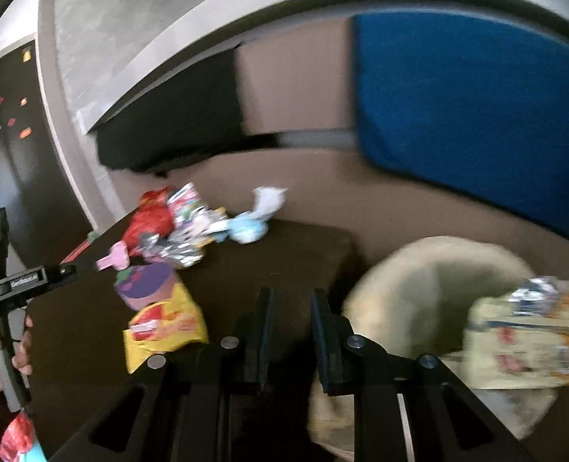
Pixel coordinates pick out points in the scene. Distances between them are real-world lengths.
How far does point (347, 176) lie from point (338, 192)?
28 mm

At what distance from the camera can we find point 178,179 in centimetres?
48.3

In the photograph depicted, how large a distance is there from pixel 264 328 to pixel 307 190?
256mm

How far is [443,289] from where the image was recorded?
23.1 cm

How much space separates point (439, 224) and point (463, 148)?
101 mm

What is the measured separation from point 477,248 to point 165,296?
1.205ft

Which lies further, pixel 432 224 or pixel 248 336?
pixel 432 224

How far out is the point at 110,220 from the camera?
794mm

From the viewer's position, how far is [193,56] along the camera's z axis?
0.284 meters

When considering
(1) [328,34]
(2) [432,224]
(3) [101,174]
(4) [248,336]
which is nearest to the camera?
(4) [248,336]

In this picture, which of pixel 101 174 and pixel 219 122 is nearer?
pixel 219 122

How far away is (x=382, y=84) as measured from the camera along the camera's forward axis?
0.185 metres

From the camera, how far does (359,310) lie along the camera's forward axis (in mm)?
188

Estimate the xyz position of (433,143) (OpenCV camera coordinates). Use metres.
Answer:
(0.145, -0.087, 0.193)

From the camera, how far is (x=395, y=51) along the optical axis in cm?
15.8

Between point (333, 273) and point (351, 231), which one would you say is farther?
point (351, 231)

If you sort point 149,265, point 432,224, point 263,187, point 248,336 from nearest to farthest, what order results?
point 248,336, point 432,224, point 149,265, point 263,187

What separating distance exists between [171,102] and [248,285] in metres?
0.317

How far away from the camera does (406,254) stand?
226 mm

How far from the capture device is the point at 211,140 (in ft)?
1.120

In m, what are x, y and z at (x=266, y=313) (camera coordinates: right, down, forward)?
(-0.008, 0.035, 0.098)

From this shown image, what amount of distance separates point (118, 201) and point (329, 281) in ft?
3.065

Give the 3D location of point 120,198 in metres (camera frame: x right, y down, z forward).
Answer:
(-0.666, -0.132, 0.807)
